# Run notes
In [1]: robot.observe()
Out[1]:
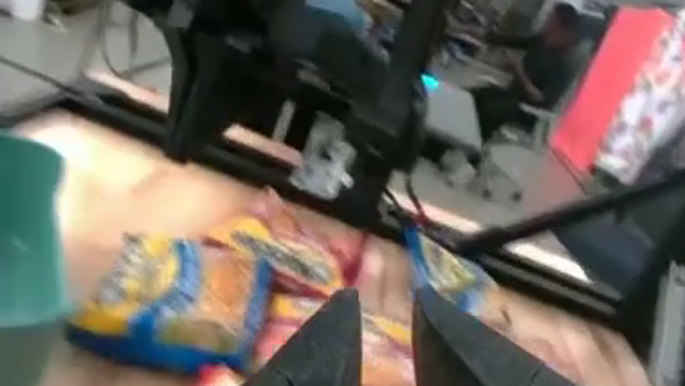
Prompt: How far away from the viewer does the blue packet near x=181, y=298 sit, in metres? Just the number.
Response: 0.40

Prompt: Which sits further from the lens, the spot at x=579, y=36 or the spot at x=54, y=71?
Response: spot at x=579, y=36

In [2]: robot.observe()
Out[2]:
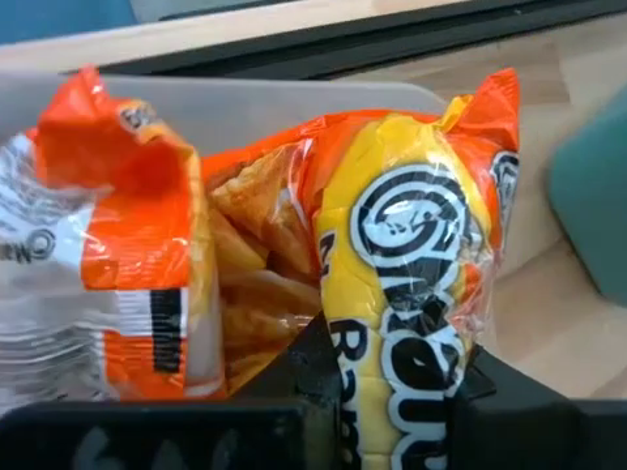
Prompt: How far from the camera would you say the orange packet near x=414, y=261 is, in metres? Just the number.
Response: 0.07

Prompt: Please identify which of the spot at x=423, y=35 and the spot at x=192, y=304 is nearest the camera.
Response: spot at x=192, y=304

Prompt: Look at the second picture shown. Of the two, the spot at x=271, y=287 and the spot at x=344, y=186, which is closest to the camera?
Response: spot at x=344, y=186

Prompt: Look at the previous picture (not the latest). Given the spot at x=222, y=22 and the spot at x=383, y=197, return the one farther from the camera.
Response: spot at x=383, y=197

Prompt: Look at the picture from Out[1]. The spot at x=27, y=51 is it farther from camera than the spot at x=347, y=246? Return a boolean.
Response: true

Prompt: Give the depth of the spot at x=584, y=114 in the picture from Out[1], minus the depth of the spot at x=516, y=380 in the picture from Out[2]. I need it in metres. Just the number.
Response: 4.70

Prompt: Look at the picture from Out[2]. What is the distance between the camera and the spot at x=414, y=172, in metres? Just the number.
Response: 0.07

